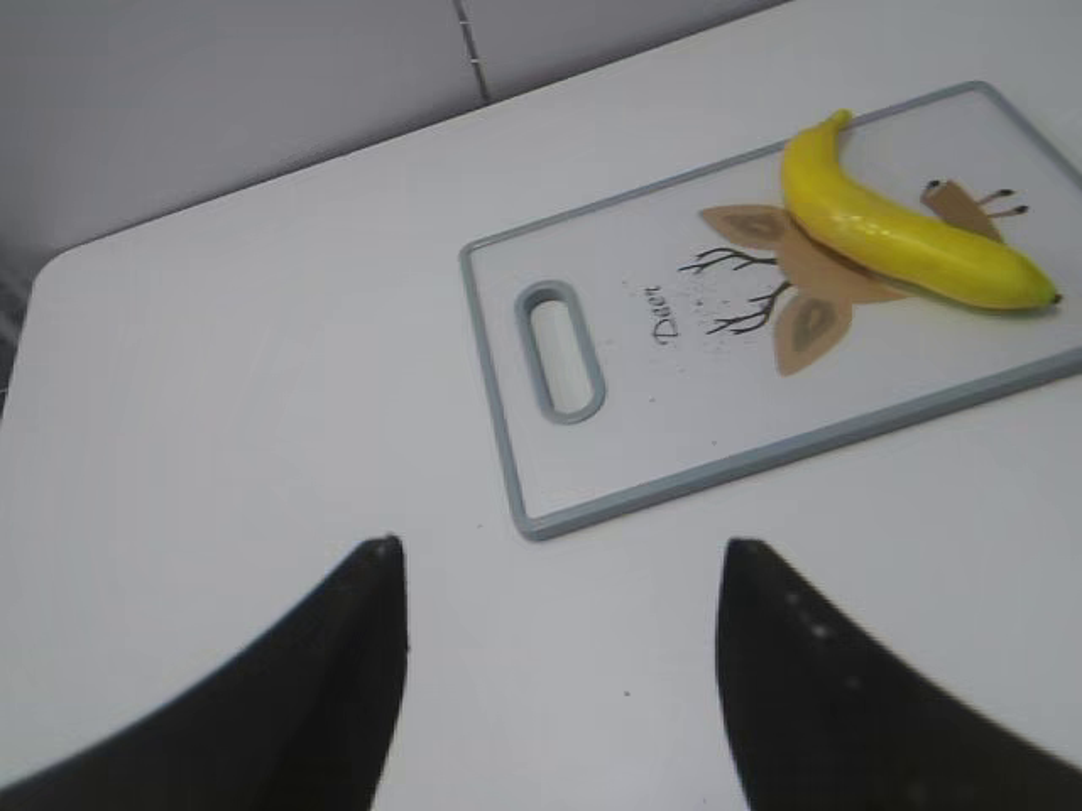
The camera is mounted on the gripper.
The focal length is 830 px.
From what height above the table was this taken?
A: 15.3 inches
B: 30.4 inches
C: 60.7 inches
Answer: A: 15.3 inches
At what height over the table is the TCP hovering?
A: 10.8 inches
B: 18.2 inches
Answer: A: 10.8 inches
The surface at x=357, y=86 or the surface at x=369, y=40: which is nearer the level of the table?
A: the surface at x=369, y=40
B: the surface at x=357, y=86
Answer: B: the surface at x=357, y=86
